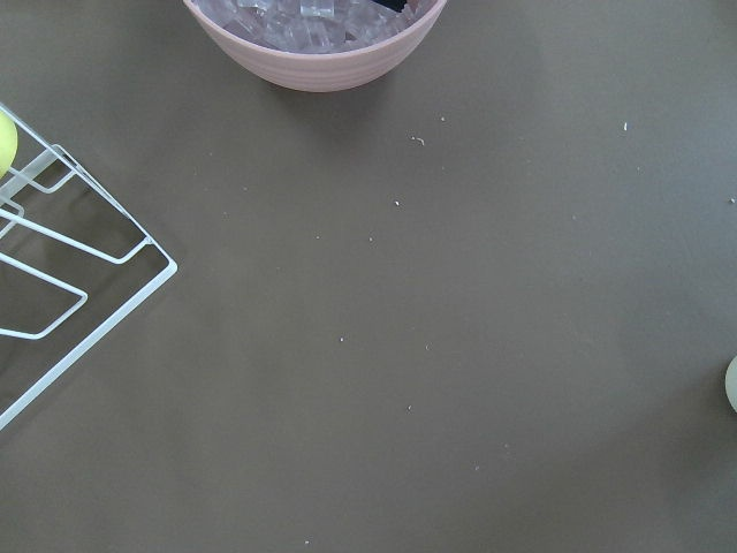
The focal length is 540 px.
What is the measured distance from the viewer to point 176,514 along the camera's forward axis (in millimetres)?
346

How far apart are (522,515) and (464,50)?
35.4cm

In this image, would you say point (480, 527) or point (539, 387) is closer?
point (480, 527)

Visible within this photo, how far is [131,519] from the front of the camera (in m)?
0.344

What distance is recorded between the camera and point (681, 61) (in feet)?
1.455

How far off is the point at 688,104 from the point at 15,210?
527 mm

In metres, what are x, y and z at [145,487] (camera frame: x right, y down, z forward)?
(-0.146, 0.136, 0.349)

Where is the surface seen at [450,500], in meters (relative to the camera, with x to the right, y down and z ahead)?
(0.054, 0.146, 0.354)

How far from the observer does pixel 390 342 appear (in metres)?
0.378

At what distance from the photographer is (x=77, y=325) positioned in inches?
14.64

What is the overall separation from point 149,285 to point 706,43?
0.489 metres

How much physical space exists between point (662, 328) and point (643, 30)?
0.254 meters

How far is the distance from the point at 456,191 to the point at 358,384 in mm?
162

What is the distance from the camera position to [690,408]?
375 millimetres

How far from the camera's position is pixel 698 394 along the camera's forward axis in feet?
1.240

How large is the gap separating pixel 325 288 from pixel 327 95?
156 millimetres

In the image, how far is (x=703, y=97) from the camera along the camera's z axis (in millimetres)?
436

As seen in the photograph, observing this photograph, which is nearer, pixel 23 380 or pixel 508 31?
pixel 23 380

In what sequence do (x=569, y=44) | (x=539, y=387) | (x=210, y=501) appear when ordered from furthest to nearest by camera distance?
(x=569, y=44) > (x=539, y=387) > (x=210, y=501)

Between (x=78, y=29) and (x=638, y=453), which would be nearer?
(x=638, y=453)

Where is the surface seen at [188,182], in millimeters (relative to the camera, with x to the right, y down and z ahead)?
(-135, -73, 401)

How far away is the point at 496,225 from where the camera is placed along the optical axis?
0.403m

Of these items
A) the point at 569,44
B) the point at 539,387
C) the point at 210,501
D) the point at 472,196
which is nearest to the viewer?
the point at 210,501
